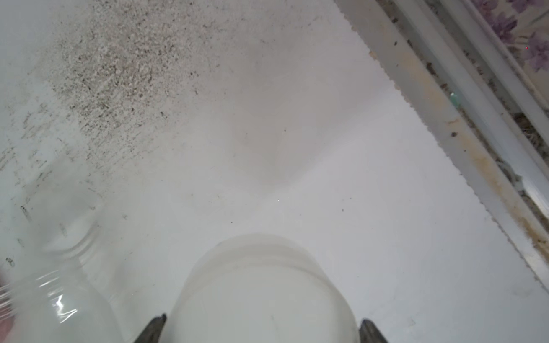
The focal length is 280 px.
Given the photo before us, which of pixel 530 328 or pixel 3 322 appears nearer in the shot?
pixel 530 328

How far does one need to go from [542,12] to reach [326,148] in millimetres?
160

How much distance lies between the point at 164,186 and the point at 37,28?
14.6 centimetres

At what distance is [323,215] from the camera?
0.599 feet

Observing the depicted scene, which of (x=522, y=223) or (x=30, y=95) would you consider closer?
(x=522, y=223)

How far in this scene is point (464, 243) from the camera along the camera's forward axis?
175mm

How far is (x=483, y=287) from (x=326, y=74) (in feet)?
0.507

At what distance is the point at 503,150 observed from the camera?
192 mm

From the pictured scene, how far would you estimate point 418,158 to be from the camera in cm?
17.7

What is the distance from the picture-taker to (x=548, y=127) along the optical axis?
0.696ft

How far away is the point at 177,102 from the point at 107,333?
0.547ft

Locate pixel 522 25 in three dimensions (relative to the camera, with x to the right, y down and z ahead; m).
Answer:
(0.172, -0.094, 0.202)

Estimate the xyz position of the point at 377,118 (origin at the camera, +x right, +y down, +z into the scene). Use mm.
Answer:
(63, -31, 177)

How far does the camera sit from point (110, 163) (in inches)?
7.79

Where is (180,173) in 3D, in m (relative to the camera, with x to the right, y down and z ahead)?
(-0.065, 0.001, 0.192)

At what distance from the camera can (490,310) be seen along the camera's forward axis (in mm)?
174

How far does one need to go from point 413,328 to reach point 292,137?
0.443 ft

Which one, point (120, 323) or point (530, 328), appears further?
point (120, 323)

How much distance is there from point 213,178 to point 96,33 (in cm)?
12.9

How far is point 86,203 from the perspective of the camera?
20.1 centimetres

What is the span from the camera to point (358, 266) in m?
0.181
